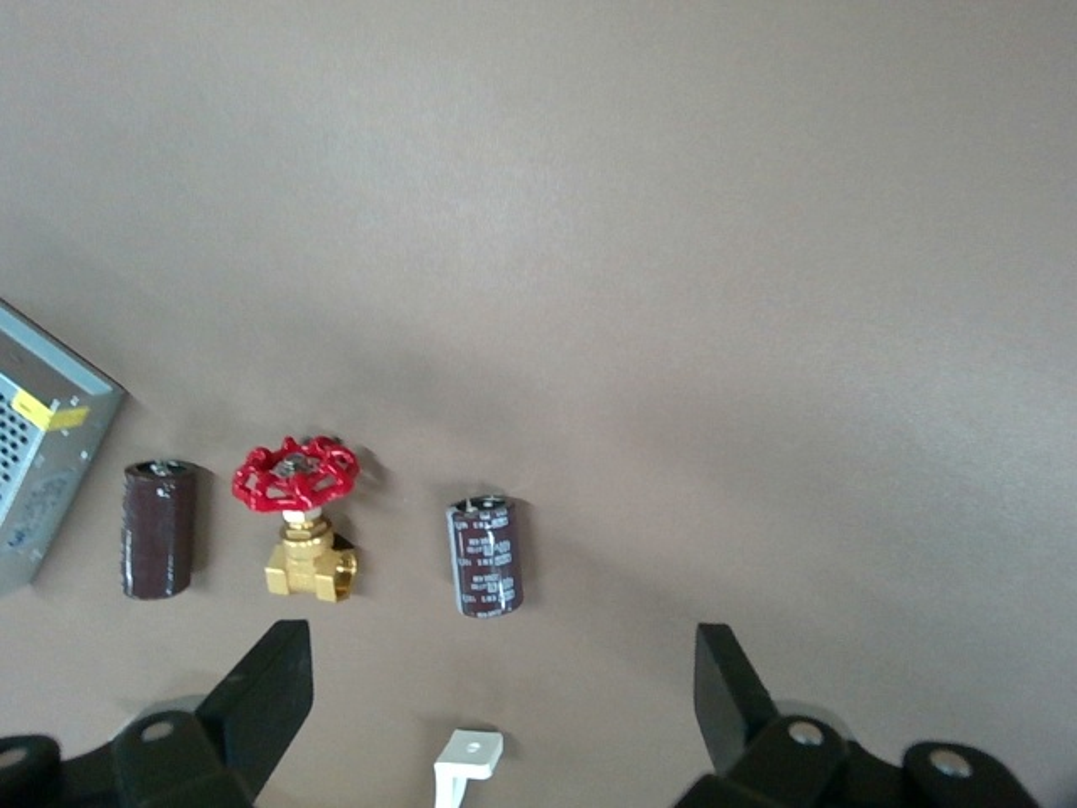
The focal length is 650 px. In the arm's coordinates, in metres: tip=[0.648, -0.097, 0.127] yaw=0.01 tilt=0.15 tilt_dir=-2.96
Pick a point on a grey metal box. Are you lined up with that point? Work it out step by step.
Grey metal box: pixel (42, 446)
Going straight down, the gripper lands at: (564, 515)
Error right in the image ≈ -0.234 m
Error up in the image ≈ 0.036 m
Image right, in the arm's axes = (cos(yaw), sin(yaw)) = (cos(0.01), sin(0.01)) = (1.000, 0.010)
Image up, in the arm's axes = (-sin(yaw), cos(yaw)) = (-0.010, 1.000)
Move = error right * image right + error up * image up = -0.234 * (1.000, 0.010) + 0.036 * (-0.010, 1.000) = (-0.234, 0.034) m
Target = tip + move = (0.648, -0.097) + (-0.234, 0.034) = (0.414, -0.063) m
Length of the move = sqrt((-0.234)^2 + 0.034^2) = 0.236 m
Lined up (within 0.02 m)? 0.236 >= 0.02, so no
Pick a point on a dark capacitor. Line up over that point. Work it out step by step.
Dark capacitor: pixel (483, 554)
Going straight down, the gripper lands at: (564, 515)
Error right in the image ≈ -0.031 m
Error up in the image ≈ -0.011 m
Image right, in the arm's axes = (cos(yaw), sin(yaw)) = (cos(0.01), sin(0.01)) = (1.000, 0.010)
Image up, in the arm's axes = (-sin(yaw), cos(yaw)) = (-0.010, 1.000)
Move = error right * image right + error up * image up = -0.031 * (1.000, 0.010) + (-0.011) * (-0.010, 1.000) = (-0.031, -0.011) m
Target = tip + move = (0.648, -0.097) + (-0.031, -0.011) = (0.617, -0.108) m
Length of the move = sqrt((-0.031)^2 + (-0.011)^2) = 0.033 m
Lined up before moving (within 0.02 m)? 0.033 >= 0.02, so no
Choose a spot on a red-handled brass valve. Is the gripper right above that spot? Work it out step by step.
Red-handled brass valve: pixel (303, 520)
Going straight down, the gripper lands at: (564, 515)
Error right in the image ≈ -0.112 m
Error up in the image ≈ 0.002 m
Image right, in the arm's axes = (cos(yaw), sin(yaw)) = (cos(0.01), sin(0.01)) = (1.000, 0.010)
Image up, in the arm's axes = (-sin(yaw), cos(yaw)) = (-0.010, 1.000)
Move = error right * image right + error up * image up = -0.112 * (1.000, 0.010) + 0.002 * (-0.010, 1.000) = (-0.112, 0.001) m
Target = tip + move = (0.648, -0.097) + (-0.112, 0.001) = (0.536, -0.096) m
Length of the move = sqrt((-0.112)^2 + 0.001^2) = 0.112 m
Lined up (within 0.02 m)? 0.112 >= 0.02, so no
